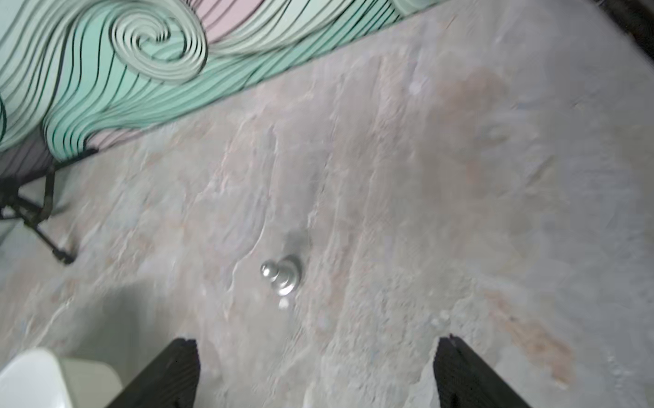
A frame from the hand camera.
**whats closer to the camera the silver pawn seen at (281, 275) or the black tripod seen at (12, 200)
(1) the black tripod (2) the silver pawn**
(2) the silver pawn

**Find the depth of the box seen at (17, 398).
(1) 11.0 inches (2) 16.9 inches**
(1) 11.0 inches

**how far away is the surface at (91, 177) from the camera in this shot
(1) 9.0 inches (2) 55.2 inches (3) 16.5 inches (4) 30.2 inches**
(3) 16.5 inches

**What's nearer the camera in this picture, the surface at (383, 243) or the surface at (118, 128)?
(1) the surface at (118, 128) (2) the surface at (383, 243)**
(2) the surface at (383, 243)

